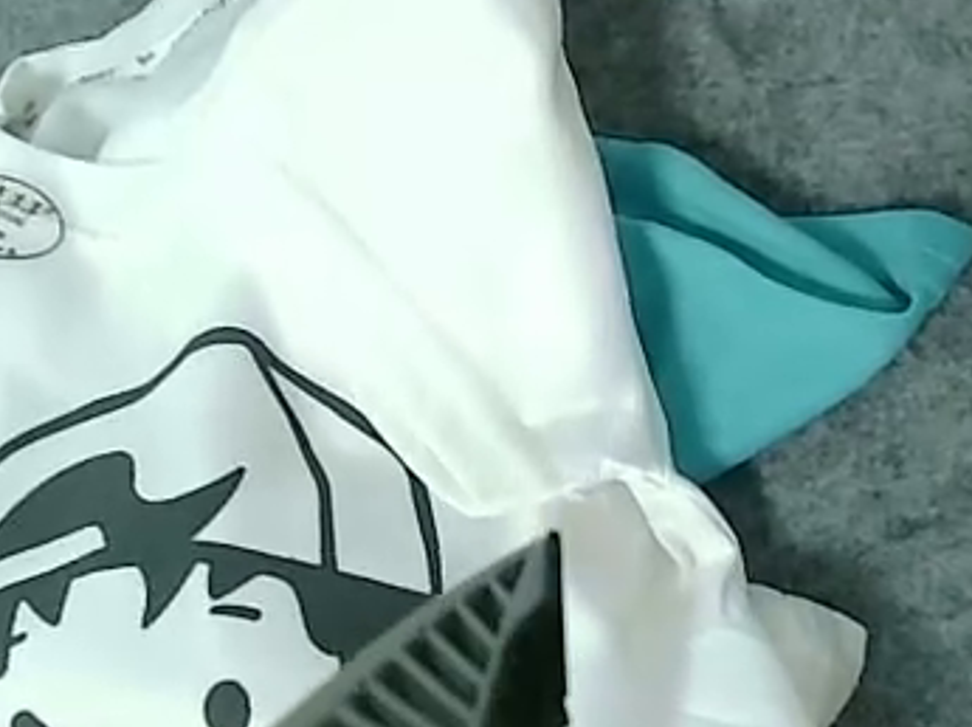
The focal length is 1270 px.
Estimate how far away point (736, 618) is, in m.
0.254
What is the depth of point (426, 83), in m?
0.259
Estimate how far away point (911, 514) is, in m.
0.275
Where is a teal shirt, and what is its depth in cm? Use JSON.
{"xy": [770, 317], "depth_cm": 26.9}
